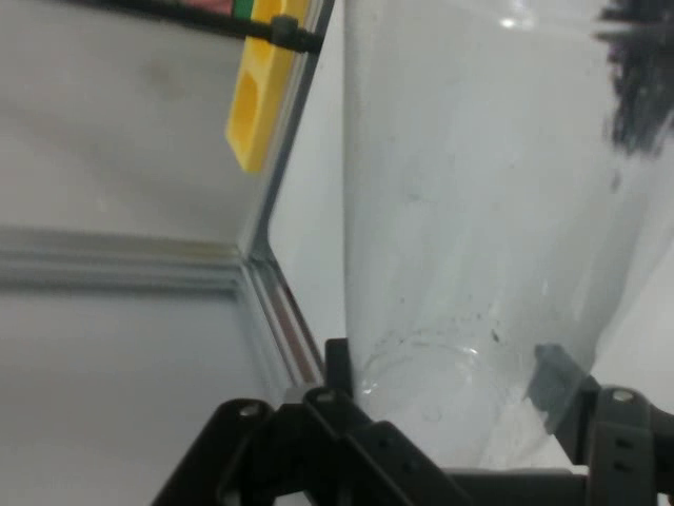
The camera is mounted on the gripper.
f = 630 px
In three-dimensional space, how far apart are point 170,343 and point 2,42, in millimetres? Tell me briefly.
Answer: Taking depth into account, point 170,343 and point 2,42 are 926 mm apart.
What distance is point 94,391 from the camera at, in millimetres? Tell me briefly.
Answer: In camera coordinates, point 94,391 has a depth of 771 mm.
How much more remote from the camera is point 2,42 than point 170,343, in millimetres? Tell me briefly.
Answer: Relative to the camera, point 2,42 is deeper than point 170,343 by 516 mm.
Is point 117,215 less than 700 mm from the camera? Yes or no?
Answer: No
